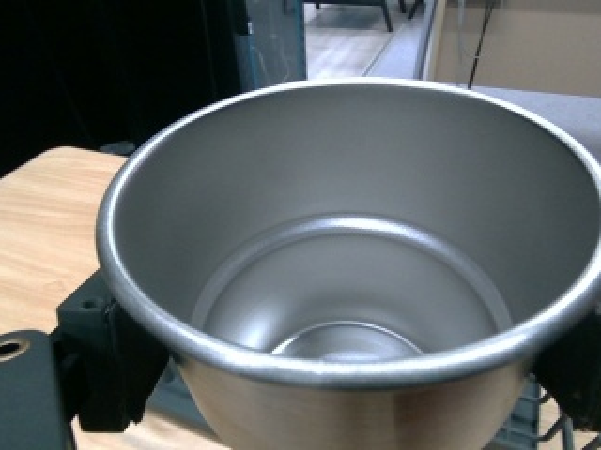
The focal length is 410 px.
Along the camera's viewing axis, the cup near (x=357, y=272) is 141 millimeters out.
Of the two, the point at (x=141, y=132) and the point at (x=64, y=180), the one nearest the camera is the point at (x=64, y=180).
The distance separating the point at (x=290, y=34) and the cup near (x=357, y=272) is roughly 1882 millimeters.
